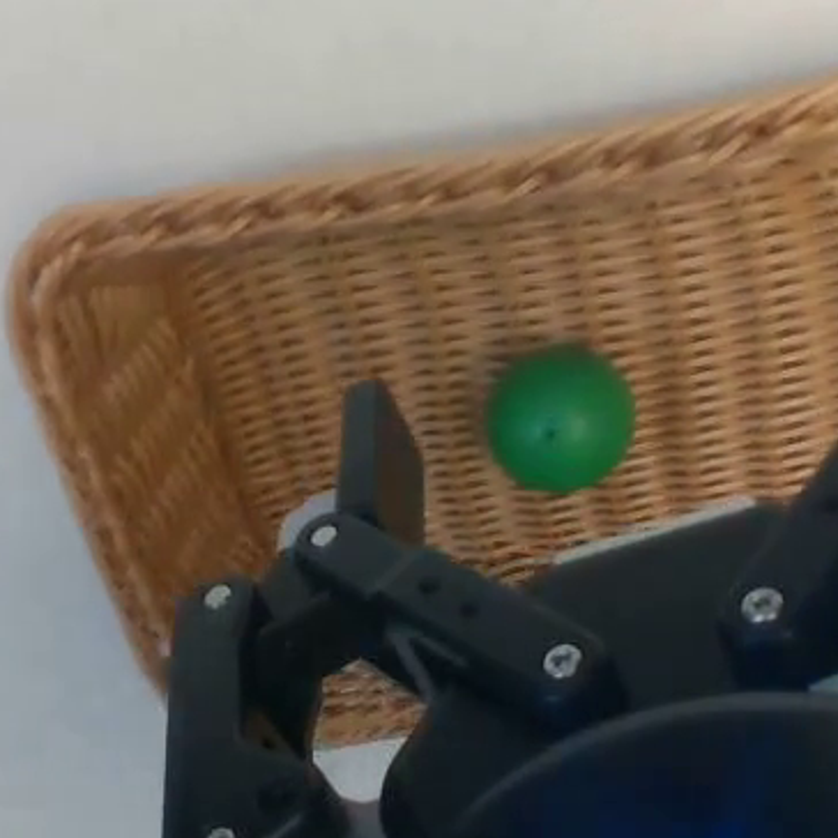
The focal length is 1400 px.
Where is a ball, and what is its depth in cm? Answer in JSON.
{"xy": [562, 420], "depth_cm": 40.6}
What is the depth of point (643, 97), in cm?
39.6
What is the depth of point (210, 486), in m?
0.46
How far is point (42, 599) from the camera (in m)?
0.52
